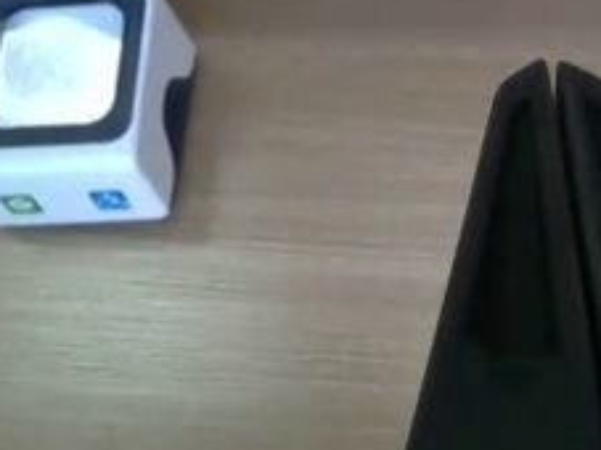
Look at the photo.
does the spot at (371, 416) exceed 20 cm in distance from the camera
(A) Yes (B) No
(A) Yes
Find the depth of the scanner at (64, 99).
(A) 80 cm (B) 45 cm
(B) 45 cm
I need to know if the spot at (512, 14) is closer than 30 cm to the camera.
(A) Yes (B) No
(B) No
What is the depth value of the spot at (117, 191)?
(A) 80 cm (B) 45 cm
(B) 45 cm
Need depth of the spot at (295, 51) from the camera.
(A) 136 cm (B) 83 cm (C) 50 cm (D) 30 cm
(C) 50 cm
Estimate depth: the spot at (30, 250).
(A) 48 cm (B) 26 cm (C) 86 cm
(A) 48 cm
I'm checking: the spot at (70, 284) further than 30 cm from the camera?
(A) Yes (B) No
(A) Yes
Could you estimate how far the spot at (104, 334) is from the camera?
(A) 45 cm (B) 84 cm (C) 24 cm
(A) 45 cm
